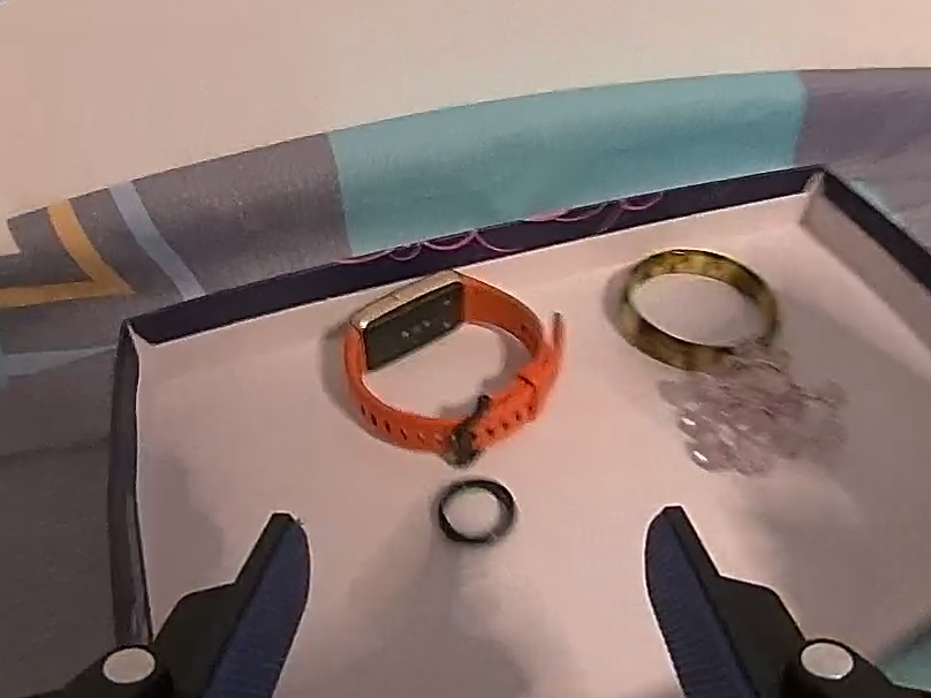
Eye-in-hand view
Question: For this image, determine the depth of the orange smartwatch at (414, 316). Measure in cm. Roughly is fine.
Answer: From where the picture was taken, the orange smartwatch at (414, 316) is about 23 cm away.

Question: Tell me how wide the orange smartwatch at (414, 316) is. Measure in cm. Roughly is fine.
Answer: Edge to edge, the orange smartwatch at (414, 316) spans 7 cm.

